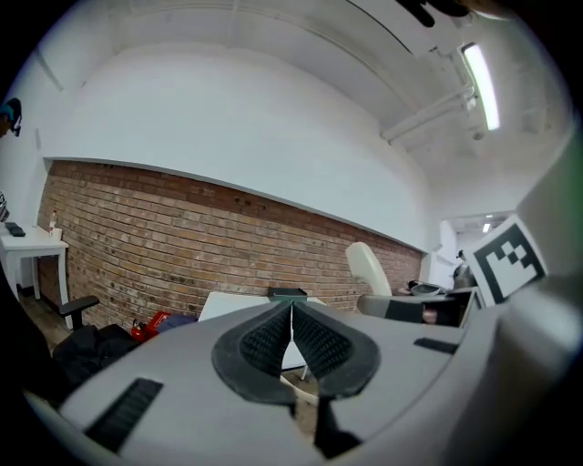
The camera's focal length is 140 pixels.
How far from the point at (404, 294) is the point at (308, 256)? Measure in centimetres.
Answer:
Looks like 166.3 cm.
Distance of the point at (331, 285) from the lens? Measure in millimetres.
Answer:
Around 1162 mm.
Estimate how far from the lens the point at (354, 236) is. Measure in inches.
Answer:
The camera is 51.3 in from the point at (354, 236).
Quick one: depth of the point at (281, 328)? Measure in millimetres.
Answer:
I'd say 92 mm.
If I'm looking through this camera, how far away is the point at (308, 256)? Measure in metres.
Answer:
That's 1.086 m.
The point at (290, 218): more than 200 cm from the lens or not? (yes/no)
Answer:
no
